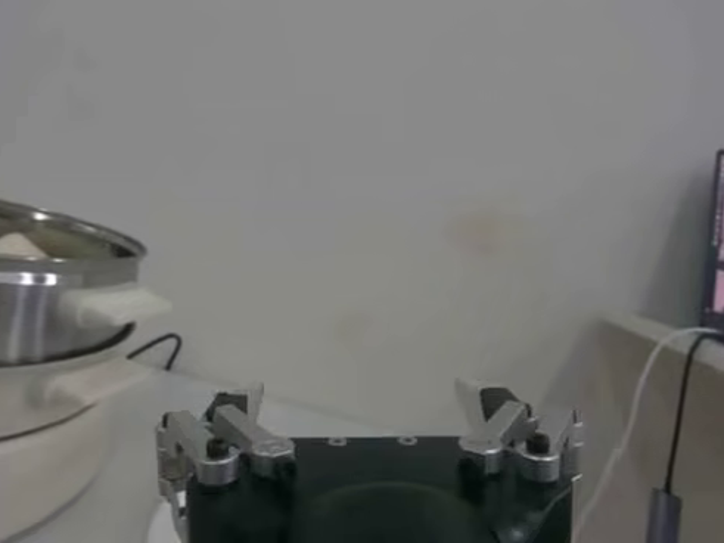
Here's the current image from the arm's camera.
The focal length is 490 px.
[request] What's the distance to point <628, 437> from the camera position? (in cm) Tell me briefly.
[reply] The camera is 55.9cm from point <628, 437>.
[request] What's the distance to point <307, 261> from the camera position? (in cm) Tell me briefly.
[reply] The camera is 70.7cm from point <307, 261>.
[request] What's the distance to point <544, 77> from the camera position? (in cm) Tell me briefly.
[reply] The camera is 67.5cm from point <544, 77>.
